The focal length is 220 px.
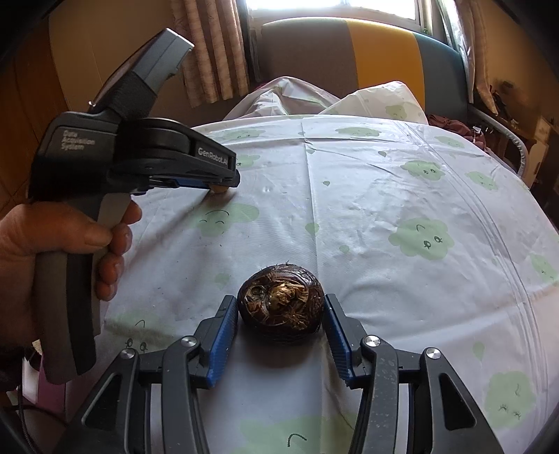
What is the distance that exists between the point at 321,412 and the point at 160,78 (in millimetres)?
189

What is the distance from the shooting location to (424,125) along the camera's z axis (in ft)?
0.989

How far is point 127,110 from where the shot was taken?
63 mm

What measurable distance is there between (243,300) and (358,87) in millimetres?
1010

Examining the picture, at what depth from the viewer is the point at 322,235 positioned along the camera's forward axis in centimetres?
15.8

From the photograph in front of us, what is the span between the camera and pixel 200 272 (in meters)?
0.149

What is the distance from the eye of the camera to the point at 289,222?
171mm

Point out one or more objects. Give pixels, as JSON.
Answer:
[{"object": "yellow fruit", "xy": [221, 189]}]

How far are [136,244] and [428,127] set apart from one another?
0.502m

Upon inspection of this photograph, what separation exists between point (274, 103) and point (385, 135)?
0.347m

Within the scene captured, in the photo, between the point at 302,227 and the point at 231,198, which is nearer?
the point at 302,227

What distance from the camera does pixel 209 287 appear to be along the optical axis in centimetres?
14.0

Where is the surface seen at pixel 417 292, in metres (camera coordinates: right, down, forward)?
(0.091, 0.031, 0.116)

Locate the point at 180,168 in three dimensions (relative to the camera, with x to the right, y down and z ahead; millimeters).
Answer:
(-49, -38, 96)

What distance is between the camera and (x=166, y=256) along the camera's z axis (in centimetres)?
16.4

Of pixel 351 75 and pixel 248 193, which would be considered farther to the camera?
pixel 351 75

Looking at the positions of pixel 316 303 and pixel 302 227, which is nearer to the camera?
pixel 316 303

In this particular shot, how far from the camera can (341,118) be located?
0.326m
